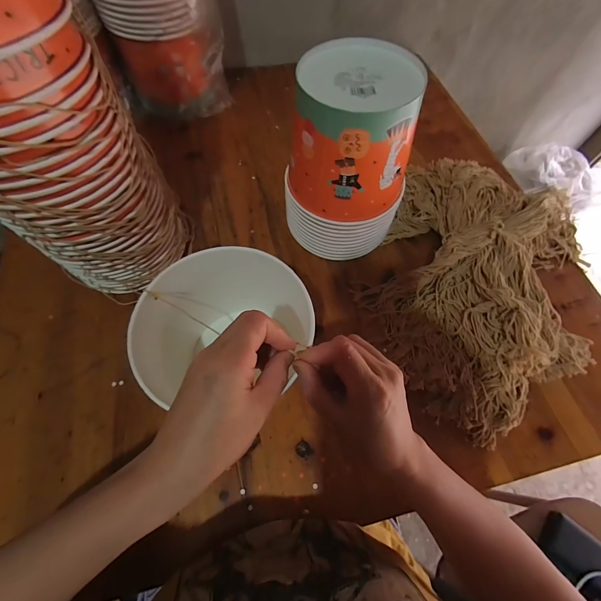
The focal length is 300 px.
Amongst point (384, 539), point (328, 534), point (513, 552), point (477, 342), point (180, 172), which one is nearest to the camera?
point (513, 552)

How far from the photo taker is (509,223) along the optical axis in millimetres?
414

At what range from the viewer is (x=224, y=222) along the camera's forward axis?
49.0 centimetres

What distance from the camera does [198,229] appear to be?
18.82 inches

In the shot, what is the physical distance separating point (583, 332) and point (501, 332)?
17.4 centimetres

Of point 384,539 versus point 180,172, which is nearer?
point 384,539

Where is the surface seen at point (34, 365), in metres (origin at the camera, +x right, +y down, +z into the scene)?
(-0.337, 0.082, 0.382)

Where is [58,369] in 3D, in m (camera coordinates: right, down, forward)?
(-0.310, 0.088, 0.386)

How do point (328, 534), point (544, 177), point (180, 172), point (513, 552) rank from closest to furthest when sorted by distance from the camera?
point (513, 552), point (328, 534), point (180, 172), point (544, 177)

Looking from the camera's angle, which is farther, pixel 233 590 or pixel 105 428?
pixel 105 428

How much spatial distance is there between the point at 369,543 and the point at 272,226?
42.1 centimetres

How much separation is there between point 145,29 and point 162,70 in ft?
0.185

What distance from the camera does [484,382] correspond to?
1.139 ft

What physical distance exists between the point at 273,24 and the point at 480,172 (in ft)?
1.743

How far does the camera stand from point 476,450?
0.350 metres

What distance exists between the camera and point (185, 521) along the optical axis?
0.318m

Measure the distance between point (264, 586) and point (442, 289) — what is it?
34.9 cm

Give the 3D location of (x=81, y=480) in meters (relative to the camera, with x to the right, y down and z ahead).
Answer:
(-0.245, 0.201, 0.337)

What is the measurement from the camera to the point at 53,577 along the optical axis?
185 mm

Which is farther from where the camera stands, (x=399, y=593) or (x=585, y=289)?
(x=585, y=289)

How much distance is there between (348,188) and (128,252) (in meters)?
0.275

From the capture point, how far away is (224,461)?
192mm

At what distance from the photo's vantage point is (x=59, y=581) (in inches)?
7.29
